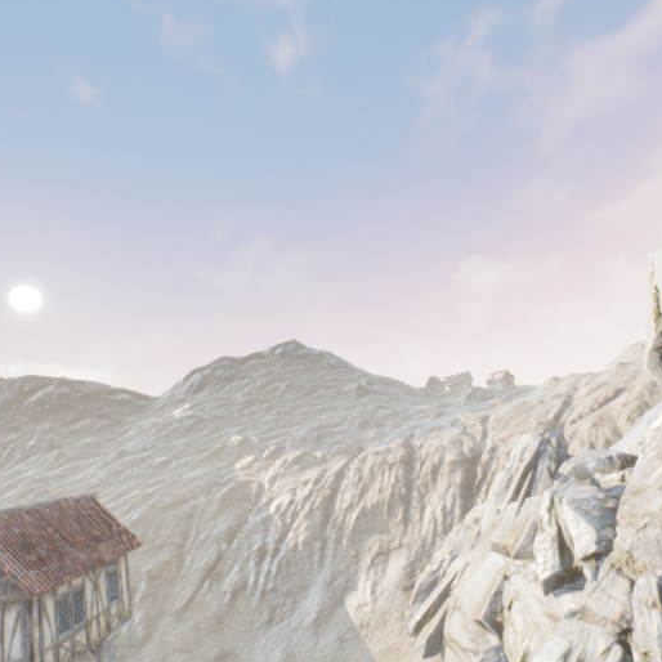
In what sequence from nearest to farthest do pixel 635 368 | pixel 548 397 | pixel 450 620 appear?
pixel 450 620
pixel 635 368
pixel 548 397

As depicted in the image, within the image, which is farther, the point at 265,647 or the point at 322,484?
the point at 322,484

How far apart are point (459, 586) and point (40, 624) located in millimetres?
23848

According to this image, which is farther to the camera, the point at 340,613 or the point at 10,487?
the point at 10,487

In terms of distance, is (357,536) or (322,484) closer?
(357,536)

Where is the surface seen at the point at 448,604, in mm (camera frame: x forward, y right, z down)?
(27008, 7967, 18592)

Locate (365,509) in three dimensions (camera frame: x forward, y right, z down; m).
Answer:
(43.24, 3.68, 19.25)

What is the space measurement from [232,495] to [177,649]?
23.0 metres

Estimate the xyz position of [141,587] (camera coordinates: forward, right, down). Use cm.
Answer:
(3908, -1825, 2492)

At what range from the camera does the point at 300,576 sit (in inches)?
1455

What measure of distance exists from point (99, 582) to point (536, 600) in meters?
21.2

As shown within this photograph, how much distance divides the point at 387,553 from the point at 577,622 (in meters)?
21.0

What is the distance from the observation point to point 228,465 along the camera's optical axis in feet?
221

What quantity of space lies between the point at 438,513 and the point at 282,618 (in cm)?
1632

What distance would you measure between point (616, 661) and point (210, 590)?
33147 millimetres

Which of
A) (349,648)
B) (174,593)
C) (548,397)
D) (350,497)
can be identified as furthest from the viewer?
(548,397)

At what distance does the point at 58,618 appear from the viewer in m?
15.1

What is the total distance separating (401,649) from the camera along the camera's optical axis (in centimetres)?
2628

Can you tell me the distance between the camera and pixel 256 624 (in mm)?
32841

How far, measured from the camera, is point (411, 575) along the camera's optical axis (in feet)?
108

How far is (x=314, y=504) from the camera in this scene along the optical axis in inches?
1856

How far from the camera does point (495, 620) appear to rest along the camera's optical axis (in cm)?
2233

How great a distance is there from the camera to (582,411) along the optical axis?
43544 millimetres
